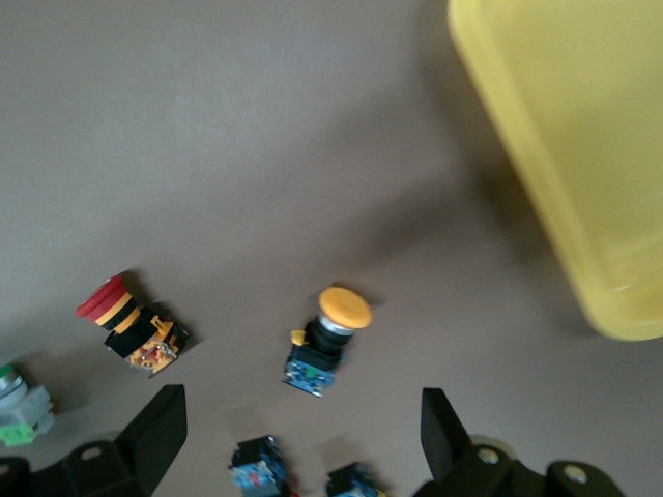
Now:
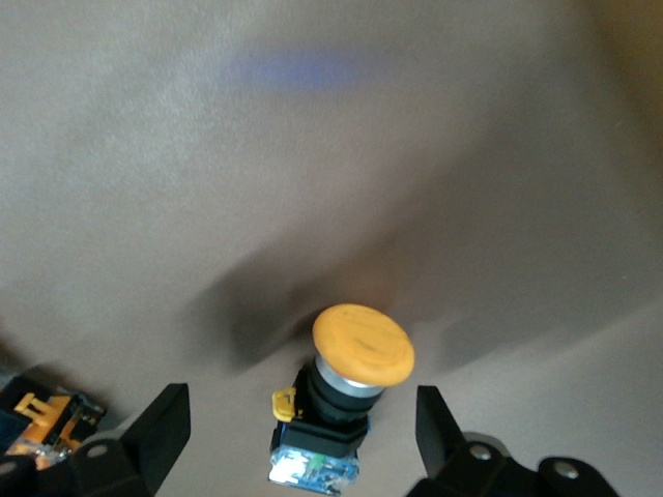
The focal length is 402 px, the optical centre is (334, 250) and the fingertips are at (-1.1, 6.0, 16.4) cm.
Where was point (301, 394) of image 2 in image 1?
[308, 333]
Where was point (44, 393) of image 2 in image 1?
[161, 318]
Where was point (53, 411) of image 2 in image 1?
[166, 328]
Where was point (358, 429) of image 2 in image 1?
[337, 355]
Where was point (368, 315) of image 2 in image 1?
[348, 293]
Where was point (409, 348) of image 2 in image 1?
[368, 311]
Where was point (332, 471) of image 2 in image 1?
[319, 380]
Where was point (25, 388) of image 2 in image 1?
[152, 313]
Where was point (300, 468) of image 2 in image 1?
[301, 376]
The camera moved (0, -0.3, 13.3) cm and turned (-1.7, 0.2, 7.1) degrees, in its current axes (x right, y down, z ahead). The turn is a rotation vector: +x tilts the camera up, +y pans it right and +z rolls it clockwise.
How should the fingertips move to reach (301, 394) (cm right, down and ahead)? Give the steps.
Same point in image 1: (308, 333)
Lens distortion: small
Without the rotation = (308, 333) rotated by (1.7, -0.2, -7.1) degrees = (316, 323)
Parallax in y = 323 - 394 = -71 px
Pixels from centre = 323 - 250 = 73 px
Depth = (focal length * move down - pixels from centre * move ahead) / parallax = (402 * (-0.3) - 73 * 13.3) / (-71) = (-120.6 - 970.9) / (-71) = -1091.5 / (-71) = 15.4 cm
Right of the camera = (x - centre x) * depth / focal length = (301 - 334) * 15.4 / 402 = -1.3 cm
Down from the camera = (y - centre y) * depth / focal length = (394 - 250) * 15.4 / 402 = 5.5 cm
From the fingertips = (right, down, depth) - fingertips = (-1.3, 5.5, 15.4) - (-1.1, 6.0, 16.4) = (-0.2, -0.5, -1.0) cm
Would closing now pinch that exact spot? yes
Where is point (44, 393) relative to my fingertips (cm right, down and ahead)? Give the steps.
Same point in image 1: (161, 318)
Lens distortion: small
Without the rotation = (161, 318) rotated by (1.7, -0.2, -7.1) degrees = (169, 327)
Parallax in x = 169 - 44 = 125 px
Pixels from centre = 169 - 334 = -165 px
Depth = (focal length * move right - pixels from centre * move ahead) / parallax = (402 * 0 - (-165) * 13.3) / 125 = (0 - (-2194.5)) / 125 = 2194.5 / 125 = 17.6 cm
Right of the camera ~ -12.9 cm
Down from the camera ~ 6.3 cm
From the fingertips = (right, down, depth) - fingertips = (-12.9, 6.3, 17.6) - (-1.1, 6.0, 16.4) = (-11.8, 0.3, 1.2) cm
Would closing now pinch that exact spot? no
